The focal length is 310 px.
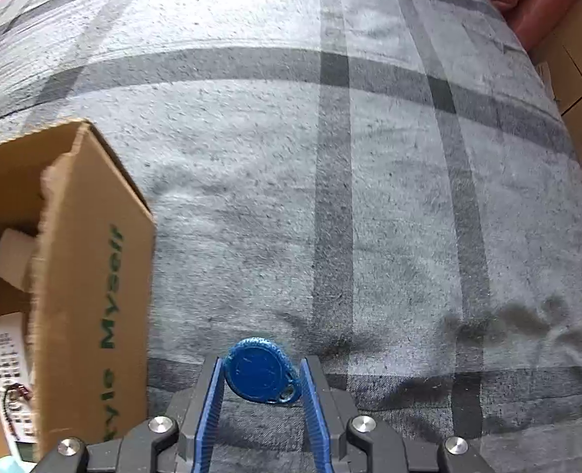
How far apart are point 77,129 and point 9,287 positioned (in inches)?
7.12

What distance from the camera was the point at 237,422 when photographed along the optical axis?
0.566 feet

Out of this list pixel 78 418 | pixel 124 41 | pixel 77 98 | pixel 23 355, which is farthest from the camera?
pixel 124 41

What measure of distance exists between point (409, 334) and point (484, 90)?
1.003 feet

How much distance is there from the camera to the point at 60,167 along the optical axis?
10.0 cm

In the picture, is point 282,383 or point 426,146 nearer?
point 282,383

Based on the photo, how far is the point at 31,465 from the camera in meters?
0.12

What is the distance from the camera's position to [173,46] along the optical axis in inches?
11.09

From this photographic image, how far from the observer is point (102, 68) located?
0.882ft

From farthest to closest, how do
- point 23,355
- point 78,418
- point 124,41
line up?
point 124,41 > point 23,355 > point 78,418

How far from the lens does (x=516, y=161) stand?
263 mm

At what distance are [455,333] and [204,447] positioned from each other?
197mm

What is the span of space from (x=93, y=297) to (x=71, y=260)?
0.03 m

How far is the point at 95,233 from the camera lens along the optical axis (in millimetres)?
127

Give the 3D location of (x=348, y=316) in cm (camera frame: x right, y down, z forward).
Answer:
(3.9, 5.2, 20.2)

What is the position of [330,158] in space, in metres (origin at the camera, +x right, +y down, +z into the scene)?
(0.032, -0.062, 0.241)

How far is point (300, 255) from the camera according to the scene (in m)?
0.21

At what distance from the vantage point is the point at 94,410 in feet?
0.35

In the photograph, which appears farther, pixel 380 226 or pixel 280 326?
pixel 380 226

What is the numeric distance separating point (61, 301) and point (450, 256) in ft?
0.81

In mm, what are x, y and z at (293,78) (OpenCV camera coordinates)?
(5, -149, 269)

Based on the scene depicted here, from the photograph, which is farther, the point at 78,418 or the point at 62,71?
the point at 62,71

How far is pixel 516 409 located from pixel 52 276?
1.036 ft
